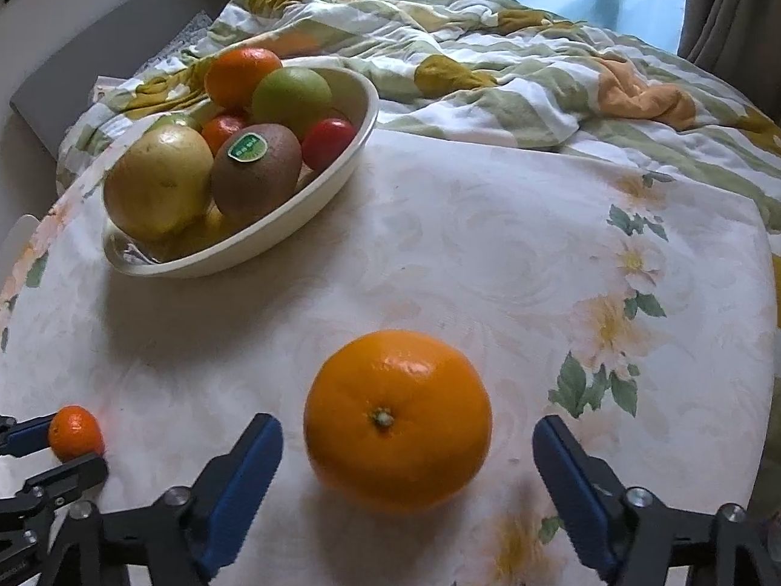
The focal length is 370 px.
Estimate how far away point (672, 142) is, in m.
0.454
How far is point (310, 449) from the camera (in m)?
0.103
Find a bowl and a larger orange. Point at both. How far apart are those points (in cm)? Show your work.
Bowl: pixel (355, 95), depth ≈ 20.6 cm
Larger orange: pixel (399, 409), depth ≈ 9.3 cm
Difference in the image plane ≈ 17.0 cm
Depth difference = 20.6 − 9.3 = 11.3 cm
Straight-line distance = √(difference in the image plane² + depth difference²) = √(17.0² + 11.3²) = 20.4 cm
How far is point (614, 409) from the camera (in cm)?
12.6
